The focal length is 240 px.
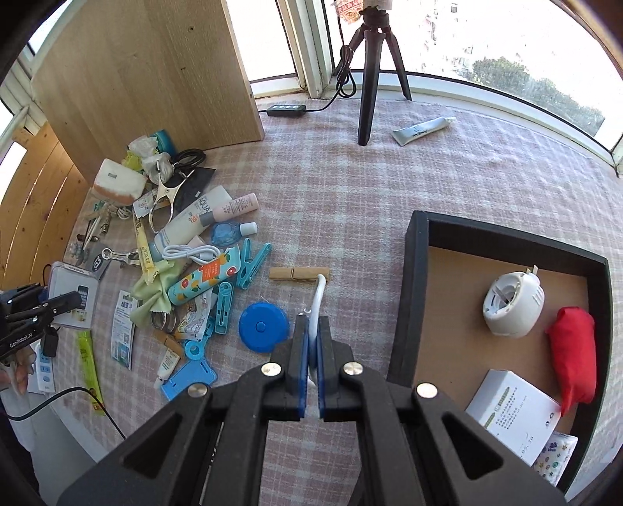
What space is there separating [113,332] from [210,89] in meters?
0.382

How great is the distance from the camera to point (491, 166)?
0.250 m

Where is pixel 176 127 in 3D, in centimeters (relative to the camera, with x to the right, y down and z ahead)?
(-22.2, -21.7, 30.4)

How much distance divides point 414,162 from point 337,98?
18.9 cm

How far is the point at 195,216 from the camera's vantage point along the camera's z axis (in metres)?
0.266

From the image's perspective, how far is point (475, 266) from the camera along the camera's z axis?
0.211 m

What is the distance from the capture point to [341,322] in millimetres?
221

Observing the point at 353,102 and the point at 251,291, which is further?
the point at 353,102

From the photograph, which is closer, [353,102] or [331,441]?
[331,441]

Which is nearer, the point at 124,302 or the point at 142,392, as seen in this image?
the point at 142,392

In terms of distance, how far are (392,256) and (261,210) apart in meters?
0.158

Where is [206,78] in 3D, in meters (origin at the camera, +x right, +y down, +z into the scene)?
(-0.145, -0.247, 0.234)

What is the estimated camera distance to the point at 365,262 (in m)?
0.237

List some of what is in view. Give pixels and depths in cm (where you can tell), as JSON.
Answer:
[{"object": "short white USB cable", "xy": [317, 296]}, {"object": "red pouch", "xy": [574, 350]}, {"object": "tray", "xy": [412, 296], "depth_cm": 17.1}, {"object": "tripod", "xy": [370, 78], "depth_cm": 22.2}, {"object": "wooden board", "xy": [155, 70]}, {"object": "white box", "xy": [514, 412]}]

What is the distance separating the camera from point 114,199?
0.267 metres

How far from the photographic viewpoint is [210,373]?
218 mm

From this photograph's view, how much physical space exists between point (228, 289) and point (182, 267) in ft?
0.269

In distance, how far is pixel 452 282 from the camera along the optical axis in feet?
0.693
